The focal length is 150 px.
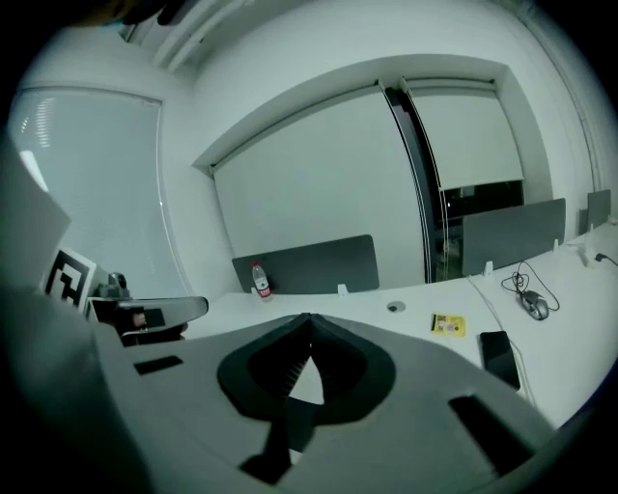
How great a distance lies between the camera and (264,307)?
676 millimetres

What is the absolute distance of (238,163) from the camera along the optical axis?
873mm

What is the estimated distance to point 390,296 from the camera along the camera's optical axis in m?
0.508

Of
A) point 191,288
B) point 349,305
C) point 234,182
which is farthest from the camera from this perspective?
point 234,182

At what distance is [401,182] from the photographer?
0.594m

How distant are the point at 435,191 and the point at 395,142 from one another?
1.063 ft

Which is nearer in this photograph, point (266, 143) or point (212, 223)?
point (266, 143)

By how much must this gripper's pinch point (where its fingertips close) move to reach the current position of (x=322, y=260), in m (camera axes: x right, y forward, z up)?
(0.054, 0.507, -0.021)

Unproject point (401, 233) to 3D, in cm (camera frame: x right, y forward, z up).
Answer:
(44.4, 64.7, 4.8)

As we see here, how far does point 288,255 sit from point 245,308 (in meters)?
0.385

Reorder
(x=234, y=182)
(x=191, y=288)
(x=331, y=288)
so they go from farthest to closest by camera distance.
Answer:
1. (x=234, y=182)
2. (x=191, y=288)
3. (x=331, y=288)

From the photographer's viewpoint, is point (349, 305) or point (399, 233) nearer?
point (349, 305)

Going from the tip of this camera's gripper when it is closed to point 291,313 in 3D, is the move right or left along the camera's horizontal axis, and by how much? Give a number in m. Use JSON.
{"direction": "left", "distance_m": 0.079}

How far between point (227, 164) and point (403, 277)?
4.477 feet

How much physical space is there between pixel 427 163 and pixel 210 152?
134.9 cm

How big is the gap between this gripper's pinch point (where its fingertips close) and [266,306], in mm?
672

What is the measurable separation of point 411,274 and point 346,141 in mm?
767

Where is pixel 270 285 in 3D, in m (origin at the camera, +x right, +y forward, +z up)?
(-0.223, 0.771, -0.235)

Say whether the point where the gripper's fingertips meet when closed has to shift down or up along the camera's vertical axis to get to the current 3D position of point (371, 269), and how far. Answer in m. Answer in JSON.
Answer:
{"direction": "down", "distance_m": 0.054}

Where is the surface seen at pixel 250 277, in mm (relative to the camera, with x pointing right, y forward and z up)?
(-354, 800, -203)

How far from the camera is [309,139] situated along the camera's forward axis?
2.238 ft

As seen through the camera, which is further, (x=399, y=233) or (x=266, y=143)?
(x=266, y=143)

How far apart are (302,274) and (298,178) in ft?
1.666

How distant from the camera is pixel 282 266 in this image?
70.2 centimetres

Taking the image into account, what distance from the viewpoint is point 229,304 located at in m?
0.782

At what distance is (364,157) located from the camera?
24.48 inches

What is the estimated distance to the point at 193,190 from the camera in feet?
2.819
